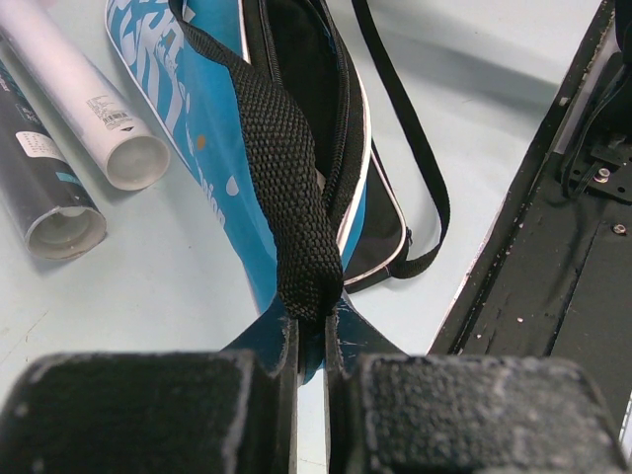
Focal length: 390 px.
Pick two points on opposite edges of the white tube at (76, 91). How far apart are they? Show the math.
True span ≈ 6.1 cm
Edge pixels: (57, 109), (99, 72)
Apparent span = √((99 - 57)² + (109 - 72)²) = 56 px
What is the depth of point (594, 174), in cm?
36.3
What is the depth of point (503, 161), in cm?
39.5
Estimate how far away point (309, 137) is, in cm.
11.4
